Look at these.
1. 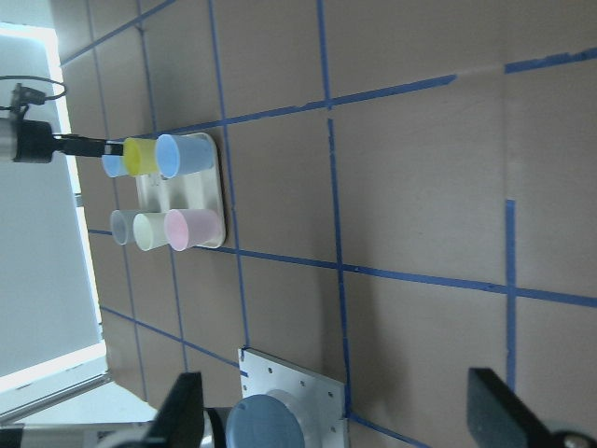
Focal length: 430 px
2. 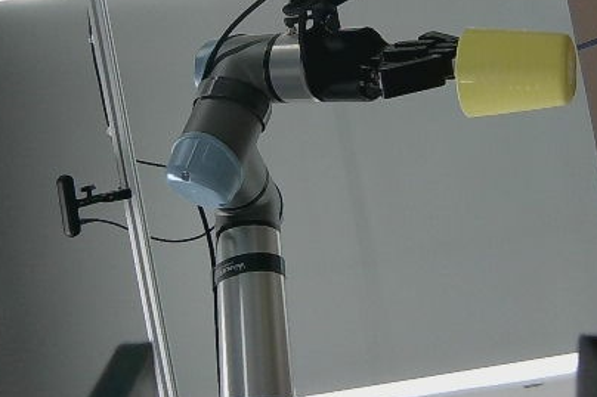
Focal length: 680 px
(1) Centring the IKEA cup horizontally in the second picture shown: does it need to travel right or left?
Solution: left
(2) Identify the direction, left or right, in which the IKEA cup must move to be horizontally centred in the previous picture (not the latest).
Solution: right
